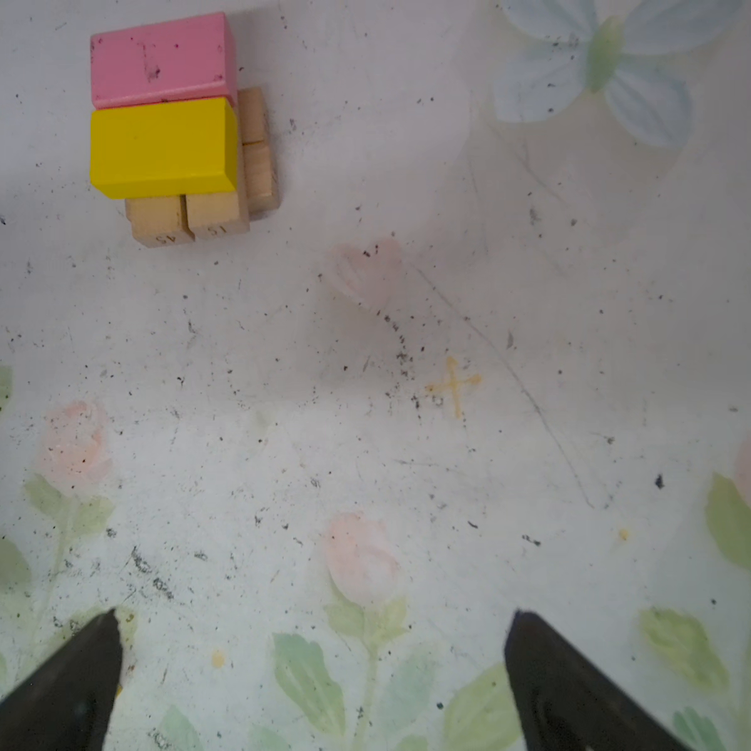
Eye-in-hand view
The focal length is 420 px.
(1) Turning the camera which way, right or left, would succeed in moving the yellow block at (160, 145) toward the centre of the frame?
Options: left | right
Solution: left
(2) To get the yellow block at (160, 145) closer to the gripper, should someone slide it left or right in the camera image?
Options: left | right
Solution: right
